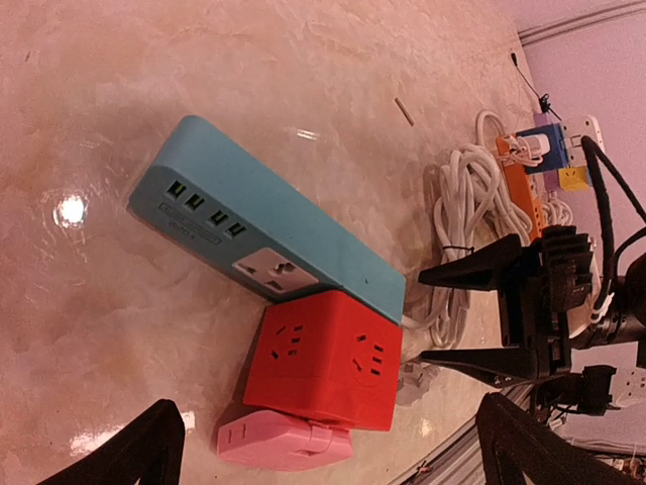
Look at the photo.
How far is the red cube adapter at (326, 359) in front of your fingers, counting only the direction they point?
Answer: 5.2 cm.
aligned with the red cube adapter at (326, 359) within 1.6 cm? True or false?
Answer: False.
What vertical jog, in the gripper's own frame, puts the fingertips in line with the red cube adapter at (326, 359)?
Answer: Down 2.6 cm.
